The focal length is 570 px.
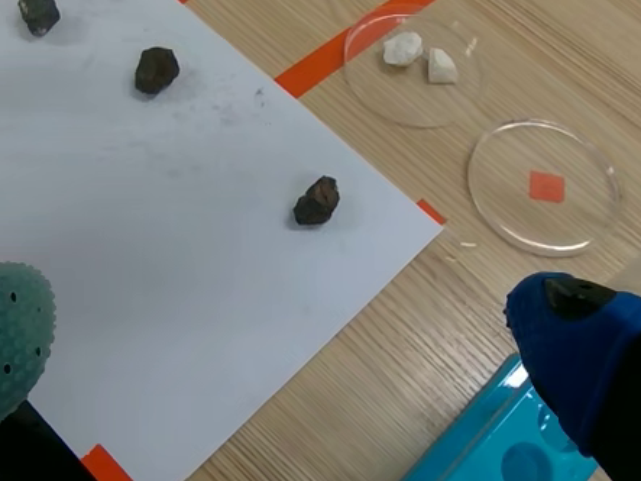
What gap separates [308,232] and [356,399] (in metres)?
0.092

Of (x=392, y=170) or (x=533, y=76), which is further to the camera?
(x=533, y=76)

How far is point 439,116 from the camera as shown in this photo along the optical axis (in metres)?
0.351

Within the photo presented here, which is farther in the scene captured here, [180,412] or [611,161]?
[611,161]

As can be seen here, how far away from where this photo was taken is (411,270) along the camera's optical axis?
0.992 feet

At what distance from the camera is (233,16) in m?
0.369

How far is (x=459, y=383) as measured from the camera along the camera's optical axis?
0.277 metres

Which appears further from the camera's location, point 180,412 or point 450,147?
point 450,147

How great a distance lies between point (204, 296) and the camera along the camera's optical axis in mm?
284

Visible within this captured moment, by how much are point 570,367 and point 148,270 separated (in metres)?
0.235

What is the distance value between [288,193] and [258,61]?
94 mm

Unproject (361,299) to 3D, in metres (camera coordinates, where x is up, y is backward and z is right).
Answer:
(-0.030, -0.292, 0.021)

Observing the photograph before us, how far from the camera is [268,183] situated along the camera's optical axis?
317 millimetres

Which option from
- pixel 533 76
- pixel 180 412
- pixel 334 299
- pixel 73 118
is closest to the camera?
pixel 180 412

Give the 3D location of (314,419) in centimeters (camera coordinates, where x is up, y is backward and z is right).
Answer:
(-8.4, -26.2, -0.3)

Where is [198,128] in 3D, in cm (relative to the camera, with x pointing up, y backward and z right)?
(6.3, -32.9, -6.9)

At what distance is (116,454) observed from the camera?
0.811ft

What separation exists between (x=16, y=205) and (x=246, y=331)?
0.137m

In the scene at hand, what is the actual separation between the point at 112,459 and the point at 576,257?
0.263 m

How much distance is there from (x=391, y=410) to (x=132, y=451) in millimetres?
120

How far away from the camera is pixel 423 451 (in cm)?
26.0

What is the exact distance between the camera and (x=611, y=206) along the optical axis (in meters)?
0.334

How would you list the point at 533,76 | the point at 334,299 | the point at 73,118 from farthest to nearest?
1. the point at 533,76
2. the point at 73,118
3. the point at 334,299
